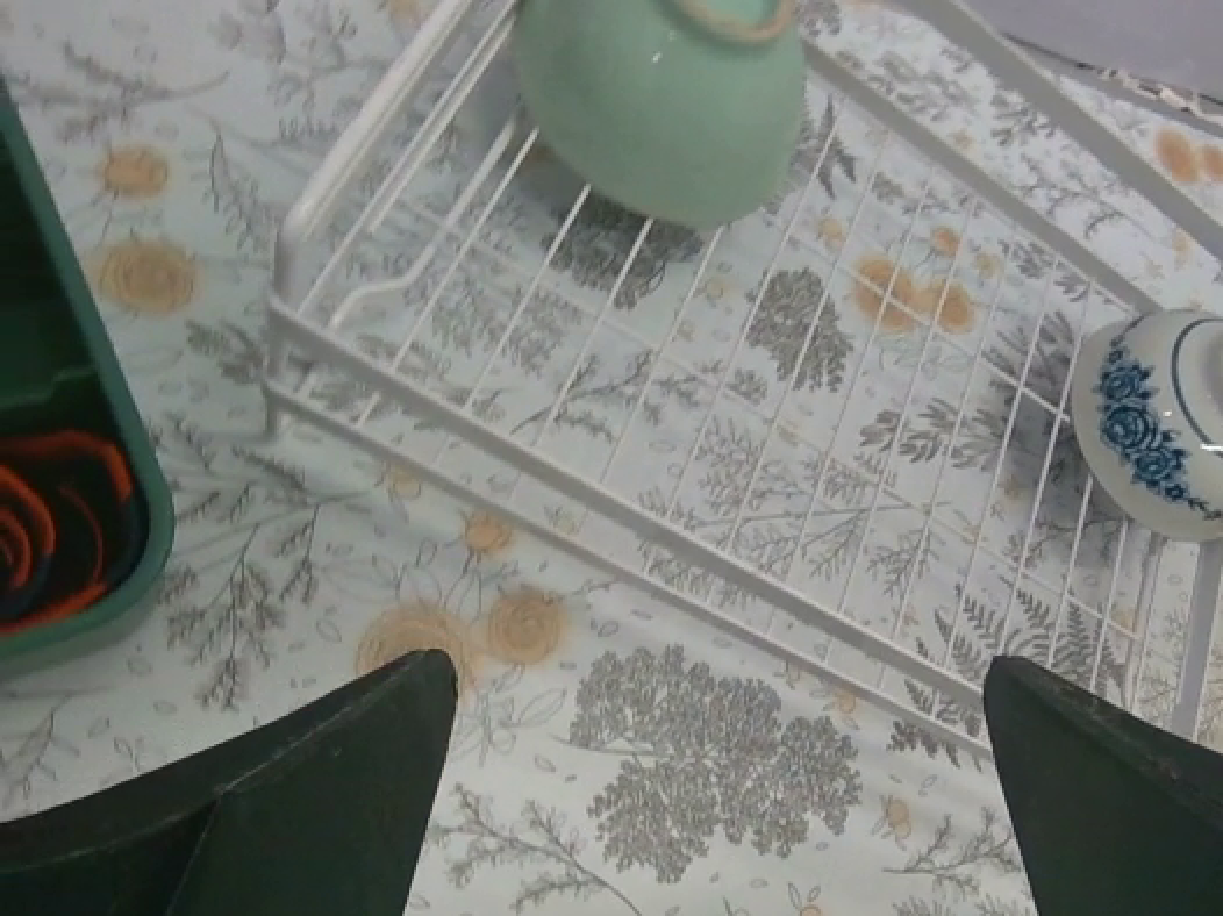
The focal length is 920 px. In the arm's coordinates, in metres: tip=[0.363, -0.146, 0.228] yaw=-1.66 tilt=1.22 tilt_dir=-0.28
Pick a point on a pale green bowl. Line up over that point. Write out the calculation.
Pale green bowl: at (668, 98)
Spot straight below the gripper: (457, 764)
Offset right in the picture ≈ 0.031 m
Offset up in the picture ≈ 0.222 m
Picture right, in the arm's axes = (cos(yaw), sin(yaw)) = (cos(-1.66), sin(-1.66)) = (-0.089, -0.996)
Picture up, in the arm's axes = (-sin(yaw), cos(yaw)) = (0.996, -0.089)
Move = offset right × picture right + offset up × picture up = 0.031 × (-0.089, -0.996) + 0.222 × (0.996, -0.089) = (0.218, -0.051) m
New position = tip + move = (0.363, -0.146) + (0.218, -0.051) = (0.581, -0.197) m
Distance to move = √(0.218² + (-0.051)²) = 0.224 m
Lined up already (within 0.02 m)? 0.224 ≥ 0.02, so no
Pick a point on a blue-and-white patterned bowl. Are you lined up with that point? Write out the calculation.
Blue-and-white patterned bowl: at (1186, 401)
Spot straight below the gripper: (457, 764)
Offset right in the picture ≈ 0.278 m
Offset up in the picture ≈ 0.160 m
Picture right, in the arm's axes = (cos(yaw), sin(yaw)) = (cos(-1.66), sin(-1.66)) = (-0.089, -0.996)
Picture up, in the arm's axes = (-sin(yaw), cos(yaw)) = (0.996, -0.089)
Move = offset right × picture right + offset up × picture up = 0.278 × (-0.089, -0.996) + 0.160 × (0.996, -0.089) = (0.135, -0.291) m
New position = tip + move = (0.363, -0.146) + (0.135, -0.291) = (0.498, -0.437) m
Distance to move = √(0.135² + (-0.291)²) = 0.321 m
Lined up (within 0.02 m)? 0.321 ≥ 0.02, so no
